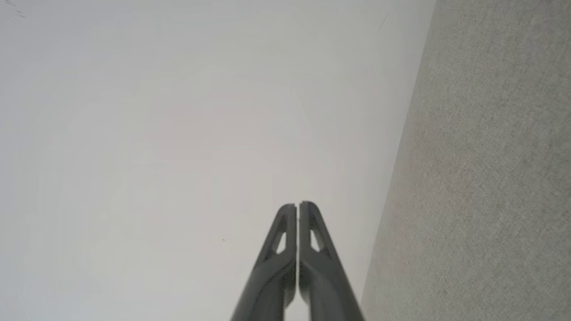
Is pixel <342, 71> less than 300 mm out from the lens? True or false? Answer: false
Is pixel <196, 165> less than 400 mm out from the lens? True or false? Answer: false
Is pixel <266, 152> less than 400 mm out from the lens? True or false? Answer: false
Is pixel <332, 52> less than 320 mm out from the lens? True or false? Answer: false
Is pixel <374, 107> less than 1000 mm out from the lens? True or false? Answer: true
